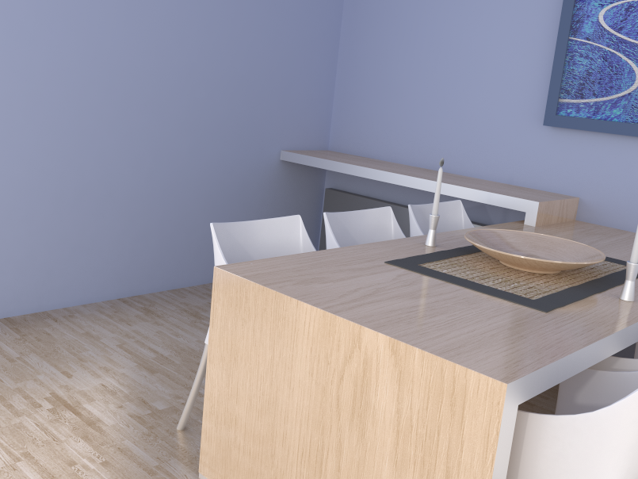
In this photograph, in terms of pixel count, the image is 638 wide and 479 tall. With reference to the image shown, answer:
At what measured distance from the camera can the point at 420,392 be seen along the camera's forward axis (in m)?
1.66

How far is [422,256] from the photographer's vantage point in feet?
8.40

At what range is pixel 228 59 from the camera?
414cm

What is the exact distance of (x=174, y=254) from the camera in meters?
4.17

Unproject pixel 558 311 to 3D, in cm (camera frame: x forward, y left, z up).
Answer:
(207, -70, -21)

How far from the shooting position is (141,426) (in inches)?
102

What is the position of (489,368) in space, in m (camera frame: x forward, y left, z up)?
(1.58, -0.38, -0.29)

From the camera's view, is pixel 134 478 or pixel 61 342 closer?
pixel 134 478

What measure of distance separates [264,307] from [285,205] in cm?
277

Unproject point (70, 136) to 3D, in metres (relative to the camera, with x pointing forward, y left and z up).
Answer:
(3.53, 1.26, 0.52)

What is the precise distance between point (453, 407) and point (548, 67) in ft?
8.90

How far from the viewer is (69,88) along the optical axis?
3.46m

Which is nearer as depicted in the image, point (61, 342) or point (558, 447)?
point (558, 447)

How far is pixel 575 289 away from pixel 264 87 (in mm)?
2622

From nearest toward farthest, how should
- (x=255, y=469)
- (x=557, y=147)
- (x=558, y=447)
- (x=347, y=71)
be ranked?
1. (x=558, y=447)
2. (x=255, y=469)
3. (x=557, y=147)
4. (x=347, y=71)

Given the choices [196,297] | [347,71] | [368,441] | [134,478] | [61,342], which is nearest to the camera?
[368,441]

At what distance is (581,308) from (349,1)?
126 inches

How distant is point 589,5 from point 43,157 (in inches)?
112

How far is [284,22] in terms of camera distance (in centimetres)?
438

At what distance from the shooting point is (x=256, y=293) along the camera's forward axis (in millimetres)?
2037

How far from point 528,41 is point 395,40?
3.00 feet

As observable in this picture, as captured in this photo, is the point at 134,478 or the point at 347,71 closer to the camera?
the point at 134,478

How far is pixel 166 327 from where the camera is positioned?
3.61 metres
